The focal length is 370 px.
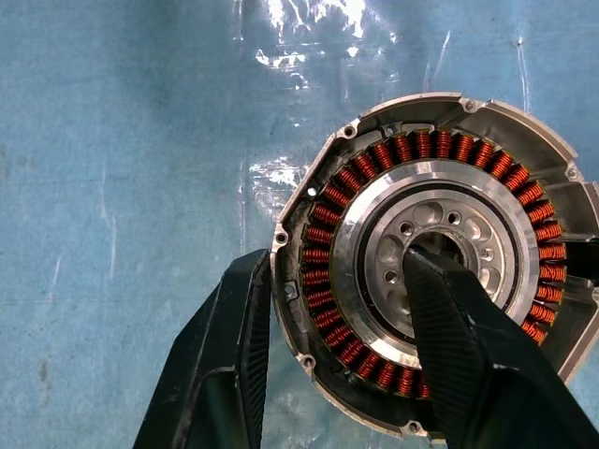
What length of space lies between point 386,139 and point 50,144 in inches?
5.10

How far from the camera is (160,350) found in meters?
0.133

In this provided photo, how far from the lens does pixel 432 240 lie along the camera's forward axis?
109mm

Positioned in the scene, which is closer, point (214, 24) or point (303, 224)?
point (303, 224)

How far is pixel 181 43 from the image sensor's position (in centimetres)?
14.7

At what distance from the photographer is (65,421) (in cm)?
13.2

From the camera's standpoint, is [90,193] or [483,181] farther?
[90,193]

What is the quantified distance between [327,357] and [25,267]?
119 mm

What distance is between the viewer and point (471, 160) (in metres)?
0.109

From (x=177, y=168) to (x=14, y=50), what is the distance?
8.8cm

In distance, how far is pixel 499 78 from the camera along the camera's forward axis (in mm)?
141

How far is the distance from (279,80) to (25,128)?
0.104 meters

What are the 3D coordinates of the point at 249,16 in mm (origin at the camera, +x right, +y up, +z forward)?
(-19, 85, 147)

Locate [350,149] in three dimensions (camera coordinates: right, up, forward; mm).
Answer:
(16, 24, 113)

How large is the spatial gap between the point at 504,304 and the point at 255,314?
0.076 m

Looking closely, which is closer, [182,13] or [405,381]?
[405,381]

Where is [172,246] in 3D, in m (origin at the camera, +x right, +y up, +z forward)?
(-0.046, -0.007, 0.137)

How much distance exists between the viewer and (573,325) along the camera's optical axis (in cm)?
9.9

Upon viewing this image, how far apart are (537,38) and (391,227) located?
0.105 metres

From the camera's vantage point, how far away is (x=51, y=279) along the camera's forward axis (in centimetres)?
13.8

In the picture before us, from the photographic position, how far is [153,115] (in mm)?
144
